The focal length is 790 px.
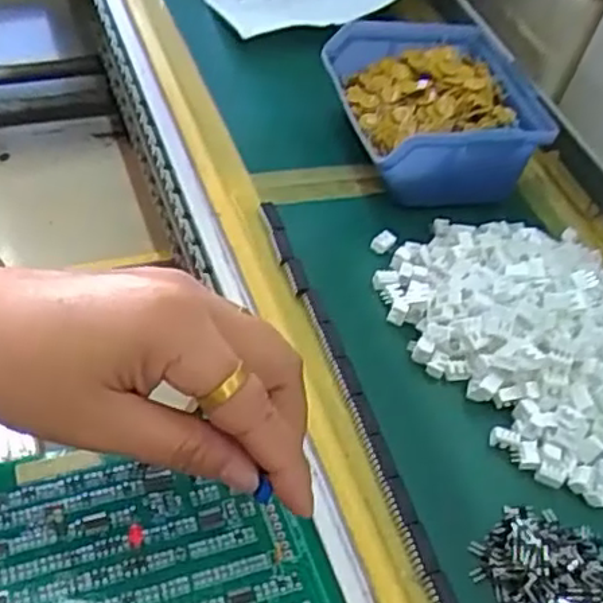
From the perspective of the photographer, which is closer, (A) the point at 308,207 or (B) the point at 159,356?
(B) the point at 159,356

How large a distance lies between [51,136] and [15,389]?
0.389 m

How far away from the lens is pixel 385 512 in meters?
0.296

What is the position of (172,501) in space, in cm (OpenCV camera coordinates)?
(-5.0, 7.8, 30.2)

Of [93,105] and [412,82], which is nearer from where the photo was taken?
[412,82]

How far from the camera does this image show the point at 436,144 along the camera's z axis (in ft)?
1.232

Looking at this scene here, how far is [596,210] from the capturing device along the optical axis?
1.367 feet

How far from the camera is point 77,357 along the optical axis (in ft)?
0.745

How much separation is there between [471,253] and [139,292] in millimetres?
186

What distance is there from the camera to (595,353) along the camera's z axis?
34.2cm

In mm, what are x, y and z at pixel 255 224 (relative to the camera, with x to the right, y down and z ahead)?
(-23, -38, 385)

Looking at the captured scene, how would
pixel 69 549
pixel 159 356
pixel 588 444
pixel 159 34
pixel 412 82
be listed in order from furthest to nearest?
1. pixel 159 34
2. pixel 412 82
3. pixel 588 444
4. pixel 69 549
5. pixel 159 356

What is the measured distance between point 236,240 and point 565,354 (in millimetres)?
156

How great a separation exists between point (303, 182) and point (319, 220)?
0.024 m

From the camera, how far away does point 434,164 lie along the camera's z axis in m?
0.389

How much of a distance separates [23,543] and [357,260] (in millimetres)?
193

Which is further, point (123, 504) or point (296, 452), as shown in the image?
point (123, 504)

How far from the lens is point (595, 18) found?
1.592 ft

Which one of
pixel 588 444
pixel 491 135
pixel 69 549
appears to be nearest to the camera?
pixel 69 549

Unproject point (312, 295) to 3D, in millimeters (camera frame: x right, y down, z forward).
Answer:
(5, -3, 359)

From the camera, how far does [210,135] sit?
1.396 ft

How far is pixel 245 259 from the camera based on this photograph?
37.0cm

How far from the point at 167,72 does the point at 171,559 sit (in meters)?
0.290
